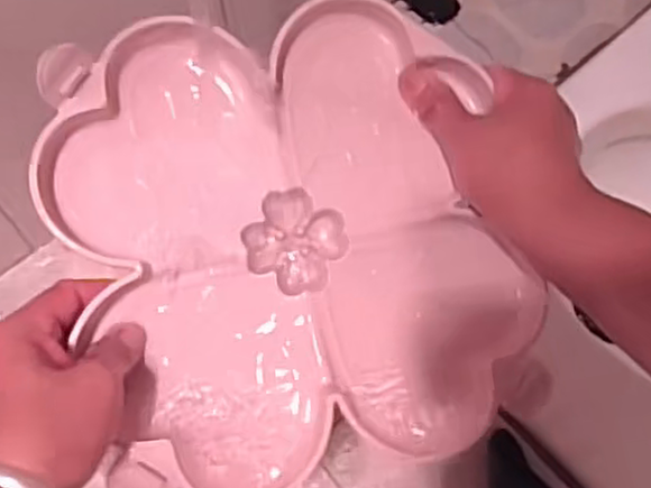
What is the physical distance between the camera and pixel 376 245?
449 millimetres

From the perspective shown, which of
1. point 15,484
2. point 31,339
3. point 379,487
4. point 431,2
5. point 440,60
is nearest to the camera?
point 15,484

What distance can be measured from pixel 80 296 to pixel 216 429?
3.80 inches

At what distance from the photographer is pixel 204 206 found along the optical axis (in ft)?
1.408

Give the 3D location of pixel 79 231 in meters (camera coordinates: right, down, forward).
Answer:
(-0.126, -0.006, 0.413)

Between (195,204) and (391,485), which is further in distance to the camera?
(391,485)

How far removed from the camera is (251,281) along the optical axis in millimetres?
427

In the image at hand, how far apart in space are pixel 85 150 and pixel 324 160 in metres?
0.127

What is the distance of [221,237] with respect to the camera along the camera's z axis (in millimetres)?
427

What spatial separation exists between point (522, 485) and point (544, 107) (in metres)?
0.270

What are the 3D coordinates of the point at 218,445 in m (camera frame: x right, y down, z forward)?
(-0.055, 0.103, 0.416)

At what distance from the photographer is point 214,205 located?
1.411ft

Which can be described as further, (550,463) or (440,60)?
(550,463)

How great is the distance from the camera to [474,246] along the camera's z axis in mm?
453

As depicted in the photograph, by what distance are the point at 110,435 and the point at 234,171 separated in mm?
152

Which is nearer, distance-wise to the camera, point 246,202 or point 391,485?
point 246,202

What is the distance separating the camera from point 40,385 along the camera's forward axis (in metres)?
0.333

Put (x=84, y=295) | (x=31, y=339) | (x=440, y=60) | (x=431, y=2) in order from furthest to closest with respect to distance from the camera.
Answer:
(x=431, y=2), (x=440, y=60), (x=84, y=295), (x=31, y=339)

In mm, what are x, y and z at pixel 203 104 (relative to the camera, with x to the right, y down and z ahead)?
(-65, -74, 432)

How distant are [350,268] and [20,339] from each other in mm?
173

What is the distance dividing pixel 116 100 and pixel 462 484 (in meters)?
0.341

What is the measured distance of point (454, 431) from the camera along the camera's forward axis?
0.429 meters

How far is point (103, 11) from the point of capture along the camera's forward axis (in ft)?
1.568
